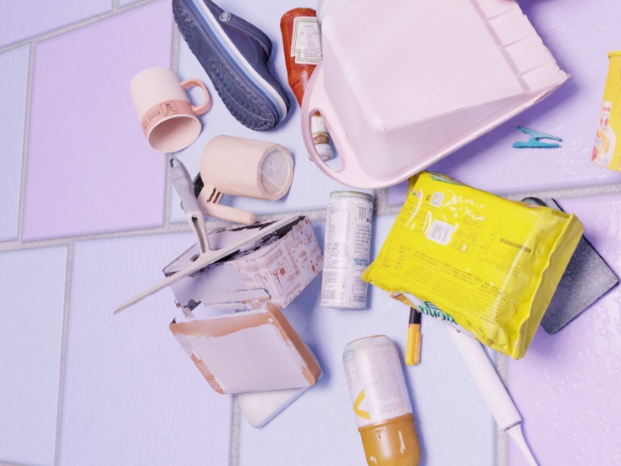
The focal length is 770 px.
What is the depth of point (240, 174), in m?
1.02
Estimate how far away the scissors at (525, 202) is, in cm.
85.9
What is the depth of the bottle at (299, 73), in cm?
103.4
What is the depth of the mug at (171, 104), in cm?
117.8
